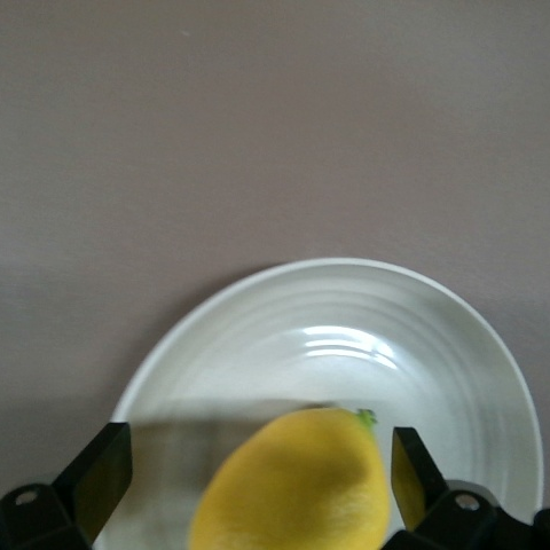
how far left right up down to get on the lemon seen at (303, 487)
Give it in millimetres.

Along its own axes, the gripper should go toward the lemon seen at (303, 487) by 15 millimeters to the right and 3 millimeters down.

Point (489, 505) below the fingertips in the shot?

Yes.

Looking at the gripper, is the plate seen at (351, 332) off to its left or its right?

From the hand's current position, the plate seen at (351, 332) is to the right.

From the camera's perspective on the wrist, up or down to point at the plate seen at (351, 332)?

In the camera picture, the vertical way to aim at the plate seen at (351, 332) is up.

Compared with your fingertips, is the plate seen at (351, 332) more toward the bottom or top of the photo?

The plate seen at (351, 332) is closer to the top edge than the fingertips.

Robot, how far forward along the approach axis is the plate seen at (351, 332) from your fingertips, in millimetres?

The remaining forward travel before the fingers are even with the plate seen at (351, 332) is 40 millimeters.

